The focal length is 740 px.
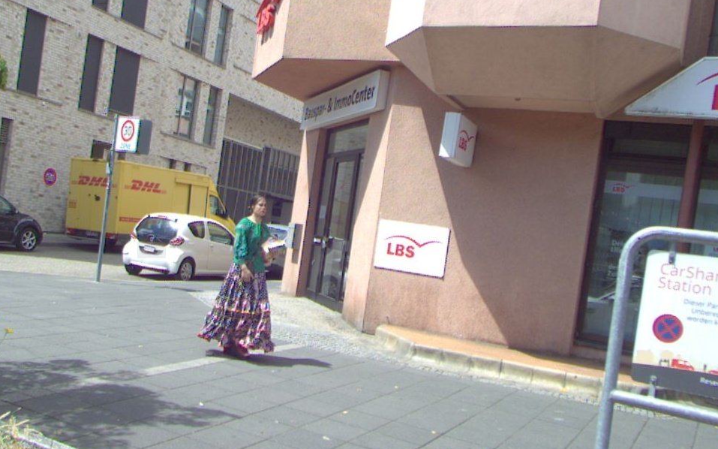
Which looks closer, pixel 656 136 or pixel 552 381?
pixel 552 381

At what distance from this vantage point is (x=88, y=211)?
21.6 meters

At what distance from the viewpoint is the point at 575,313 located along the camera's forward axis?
913 cm

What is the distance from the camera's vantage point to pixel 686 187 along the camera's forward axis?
922 cm

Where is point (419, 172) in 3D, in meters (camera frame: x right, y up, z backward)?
(0.77, 0.66, -9.98)

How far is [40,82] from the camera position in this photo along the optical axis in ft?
75.3

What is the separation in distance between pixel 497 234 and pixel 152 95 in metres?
21.2

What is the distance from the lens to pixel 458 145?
8932mm

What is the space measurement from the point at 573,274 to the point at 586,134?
1617 mm

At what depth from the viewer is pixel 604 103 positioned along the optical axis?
850 cm

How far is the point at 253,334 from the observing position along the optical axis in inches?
286

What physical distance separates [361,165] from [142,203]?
12.4m

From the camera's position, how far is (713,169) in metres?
8.94

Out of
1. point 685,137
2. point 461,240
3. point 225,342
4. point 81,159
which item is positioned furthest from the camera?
point 81,159

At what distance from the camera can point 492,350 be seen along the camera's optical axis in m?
9.10

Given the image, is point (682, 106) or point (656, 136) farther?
point (656, 136)

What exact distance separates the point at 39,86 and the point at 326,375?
63.9 feet

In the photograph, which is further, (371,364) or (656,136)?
(656,136)

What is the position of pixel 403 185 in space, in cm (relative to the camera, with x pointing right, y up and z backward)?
(57, 50, -1010)

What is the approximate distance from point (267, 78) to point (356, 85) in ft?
6.14

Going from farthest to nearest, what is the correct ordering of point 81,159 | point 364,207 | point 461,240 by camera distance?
point 81,159 → point 364,207 → point 461,240

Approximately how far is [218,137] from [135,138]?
63.9ft

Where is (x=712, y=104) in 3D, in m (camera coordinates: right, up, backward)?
(3.68, 1.20, -8.22)
